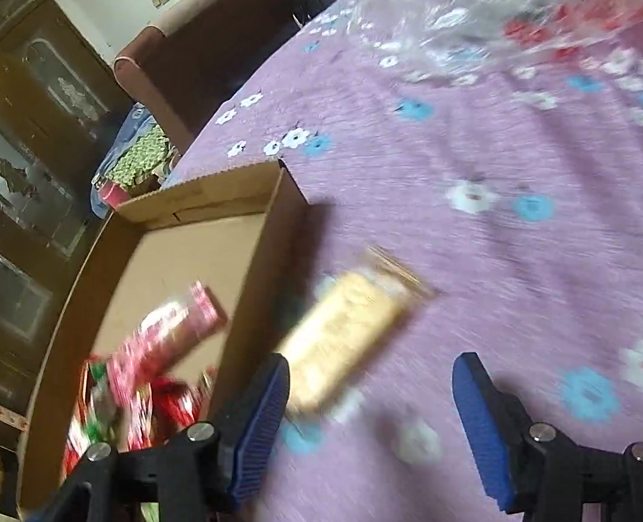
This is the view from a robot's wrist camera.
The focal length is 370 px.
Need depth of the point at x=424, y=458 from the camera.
12.2 centimetres
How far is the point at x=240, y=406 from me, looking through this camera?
9.1 centimetres
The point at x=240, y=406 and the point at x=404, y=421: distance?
7.4 centimetres
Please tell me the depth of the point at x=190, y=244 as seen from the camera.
27.1 centimetres
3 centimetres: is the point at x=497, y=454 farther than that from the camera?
Yes
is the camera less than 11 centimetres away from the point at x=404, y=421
No
